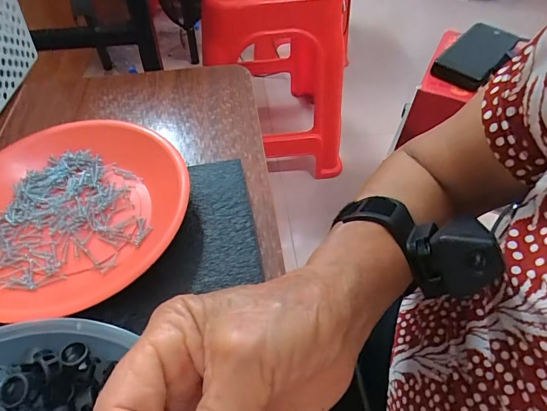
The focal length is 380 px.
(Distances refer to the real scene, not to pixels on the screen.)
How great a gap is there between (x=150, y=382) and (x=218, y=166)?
233mm

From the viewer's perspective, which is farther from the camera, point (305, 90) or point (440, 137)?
point (305, 90)

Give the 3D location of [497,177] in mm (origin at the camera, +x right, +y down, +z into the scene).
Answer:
(145, -18, 259)

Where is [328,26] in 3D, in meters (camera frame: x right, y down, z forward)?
(0.111, -0.368, 0.787)

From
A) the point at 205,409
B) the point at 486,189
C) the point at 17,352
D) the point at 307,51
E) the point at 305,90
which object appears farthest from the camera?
the point at 305,90

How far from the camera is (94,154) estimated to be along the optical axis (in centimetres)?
33.8

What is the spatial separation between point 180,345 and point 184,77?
0.38 meters

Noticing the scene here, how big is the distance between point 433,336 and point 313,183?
2.435 ft

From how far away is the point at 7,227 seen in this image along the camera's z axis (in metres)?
0.29

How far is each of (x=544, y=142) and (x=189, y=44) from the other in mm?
1213

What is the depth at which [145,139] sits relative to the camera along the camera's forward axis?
0.33 m

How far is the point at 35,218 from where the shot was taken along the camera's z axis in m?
0.30

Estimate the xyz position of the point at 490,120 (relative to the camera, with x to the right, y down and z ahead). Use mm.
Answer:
(130, -51, 240)

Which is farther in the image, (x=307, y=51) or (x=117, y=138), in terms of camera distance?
(x=307, y=51)

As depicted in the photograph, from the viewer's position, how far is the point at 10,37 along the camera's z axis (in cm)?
40.7

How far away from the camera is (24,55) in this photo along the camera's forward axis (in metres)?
0.43

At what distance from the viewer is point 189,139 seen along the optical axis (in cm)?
40.0

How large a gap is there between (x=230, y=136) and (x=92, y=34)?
342 millimetres

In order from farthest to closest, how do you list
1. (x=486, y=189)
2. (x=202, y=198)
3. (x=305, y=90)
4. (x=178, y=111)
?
1. (x=305, y=90)
2. (x=178, y=111)
3. (x=202, y=198)
4. (x=486, y=189)

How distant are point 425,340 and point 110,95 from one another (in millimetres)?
409

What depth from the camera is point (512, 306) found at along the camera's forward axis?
0.23 m

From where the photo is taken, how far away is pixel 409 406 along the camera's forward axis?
0.30 meters

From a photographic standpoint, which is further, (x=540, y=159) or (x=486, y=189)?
(x=486, y=189)
